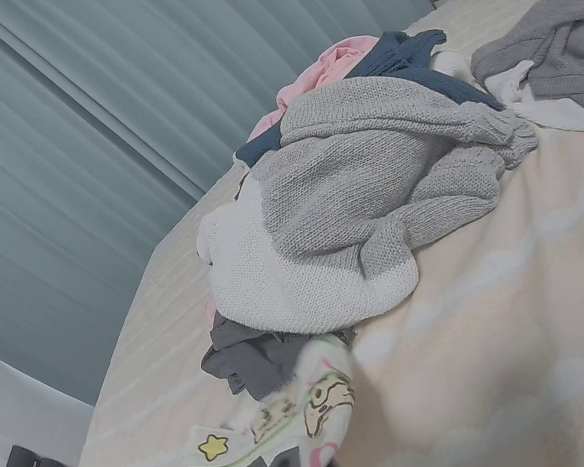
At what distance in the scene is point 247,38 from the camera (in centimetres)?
98.2

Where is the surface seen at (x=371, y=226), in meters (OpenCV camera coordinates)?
(0.050, -0.005, 0.179)

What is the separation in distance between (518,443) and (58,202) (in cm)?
148.6

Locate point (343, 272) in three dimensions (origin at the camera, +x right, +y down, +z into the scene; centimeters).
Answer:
(3.0, 2.2, 16.3)

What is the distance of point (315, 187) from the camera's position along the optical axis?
0.192 meters

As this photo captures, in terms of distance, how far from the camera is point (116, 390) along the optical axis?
1.472 ft

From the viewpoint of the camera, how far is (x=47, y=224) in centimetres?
106.3

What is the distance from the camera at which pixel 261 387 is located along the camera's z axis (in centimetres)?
18.0

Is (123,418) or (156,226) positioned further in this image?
(156,226)

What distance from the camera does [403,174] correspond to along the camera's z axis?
0.190 meters

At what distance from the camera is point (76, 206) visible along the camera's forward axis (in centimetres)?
107.8

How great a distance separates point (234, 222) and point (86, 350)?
175.3cm

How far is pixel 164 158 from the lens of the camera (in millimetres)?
1082

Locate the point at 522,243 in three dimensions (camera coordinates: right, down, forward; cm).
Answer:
(13.0, 0.0, 13.6)

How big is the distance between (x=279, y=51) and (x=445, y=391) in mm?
1194

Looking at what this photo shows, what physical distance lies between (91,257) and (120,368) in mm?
901

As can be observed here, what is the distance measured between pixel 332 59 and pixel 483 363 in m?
0.325

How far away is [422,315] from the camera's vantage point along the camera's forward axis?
0.150m

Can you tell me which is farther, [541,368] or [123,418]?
[123,418]

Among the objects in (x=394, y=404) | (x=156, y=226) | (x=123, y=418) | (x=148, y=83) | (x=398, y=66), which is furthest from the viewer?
(x=156, y=226)

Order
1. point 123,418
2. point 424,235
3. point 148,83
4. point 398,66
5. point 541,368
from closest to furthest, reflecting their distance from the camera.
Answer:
point 541,368, point 424,235, point 398,66, point 123,418, point 148,83

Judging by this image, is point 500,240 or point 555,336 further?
point 500,240

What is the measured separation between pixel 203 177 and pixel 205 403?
1028 mm
